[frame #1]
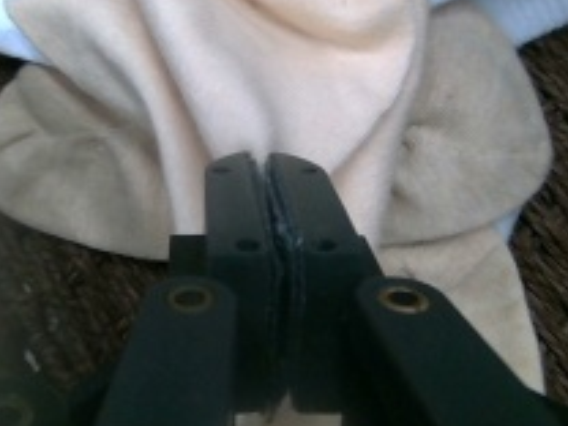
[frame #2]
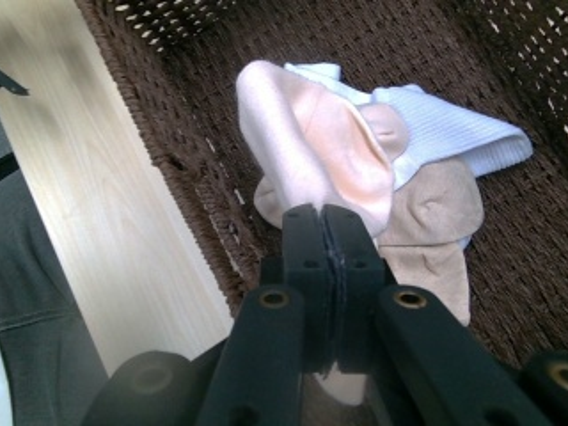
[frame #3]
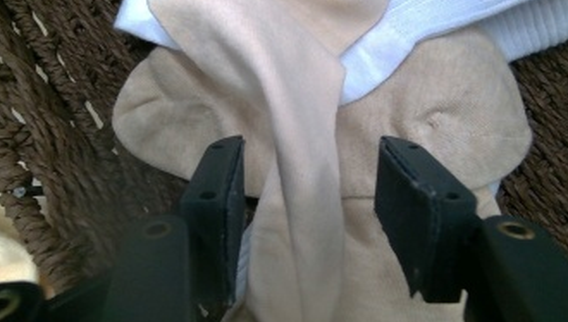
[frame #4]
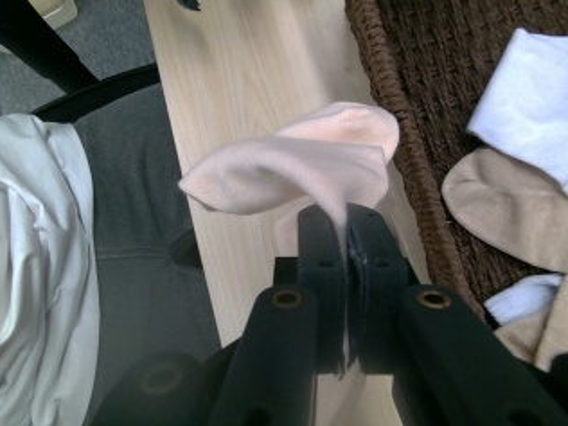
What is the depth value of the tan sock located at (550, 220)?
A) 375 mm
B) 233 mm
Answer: B) 233 mm
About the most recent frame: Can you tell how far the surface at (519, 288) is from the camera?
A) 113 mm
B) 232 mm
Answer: B) 232 mm
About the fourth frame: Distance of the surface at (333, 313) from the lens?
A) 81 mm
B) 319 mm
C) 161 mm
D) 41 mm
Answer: A) 81 mm
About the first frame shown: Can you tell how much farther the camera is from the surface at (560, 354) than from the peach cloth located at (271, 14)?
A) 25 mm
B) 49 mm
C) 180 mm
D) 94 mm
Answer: B) 49 mm
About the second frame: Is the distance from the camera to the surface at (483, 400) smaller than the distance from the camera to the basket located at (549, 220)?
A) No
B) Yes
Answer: B) Yes
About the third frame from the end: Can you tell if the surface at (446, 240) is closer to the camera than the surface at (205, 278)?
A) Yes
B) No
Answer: A) Yes
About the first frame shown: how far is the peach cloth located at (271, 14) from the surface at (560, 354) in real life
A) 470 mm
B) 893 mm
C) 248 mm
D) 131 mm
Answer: D) 131 mm
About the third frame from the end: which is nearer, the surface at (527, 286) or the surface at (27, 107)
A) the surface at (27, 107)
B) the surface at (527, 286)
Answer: B) the surface at (527, 286)
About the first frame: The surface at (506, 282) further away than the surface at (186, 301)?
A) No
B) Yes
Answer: B) Yes
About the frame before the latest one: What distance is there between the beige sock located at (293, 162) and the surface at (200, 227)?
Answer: 28 mm
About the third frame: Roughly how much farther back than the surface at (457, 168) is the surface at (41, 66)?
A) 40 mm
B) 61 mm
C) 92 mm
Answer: A) 40 mm
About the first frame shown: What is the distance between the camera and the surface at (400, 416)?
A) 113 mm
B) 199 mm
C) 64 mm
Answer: C) 64 mm
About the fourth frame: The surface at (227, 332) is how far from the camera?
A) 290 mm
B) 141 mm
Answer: A) 290 mm
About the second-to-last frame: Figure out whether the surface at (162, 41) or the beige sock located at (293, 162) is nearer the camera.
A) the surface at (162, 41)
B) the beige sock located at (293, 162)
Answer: B) the beige sock located at (293, 162)
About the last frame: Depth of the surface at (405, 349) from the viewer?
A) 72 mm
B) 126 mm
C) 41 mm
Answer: A) 72 mm
